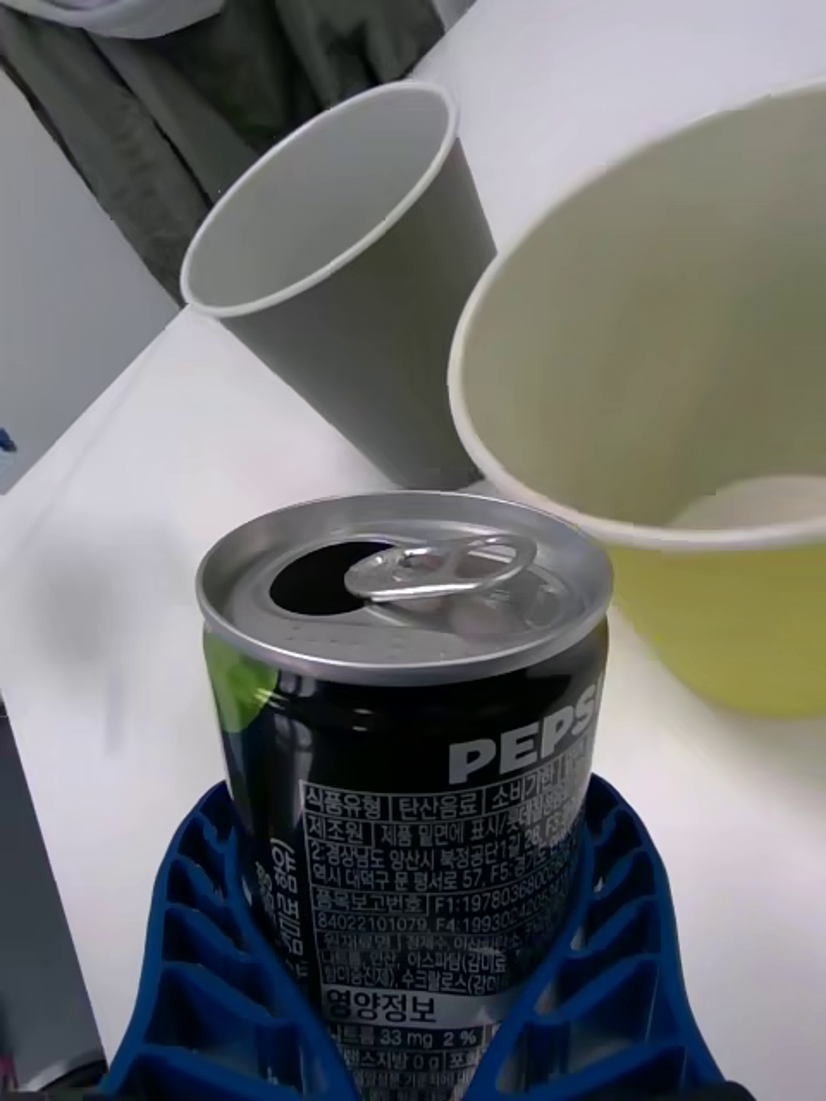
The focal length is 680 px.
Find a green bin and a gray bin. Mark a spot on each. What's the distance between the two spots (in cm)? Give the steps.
Green bin: at (690, 415), depth ≈ 37.1 cm
Gray bin: at (345, 260), depth ≈ 34.1 cm
Offset in the image plane ≈ 20.1 cm
Depth offset = 37.1 - 34.1 = 3.0 cm
Distance = √(offset in the image plane² + depth offset²) = √(20.1² + 3.0²) = 20.3 cm
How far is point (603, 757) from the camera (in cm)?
38.8
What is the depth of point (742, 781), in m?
0.350
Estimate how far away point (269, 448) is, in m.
0.705
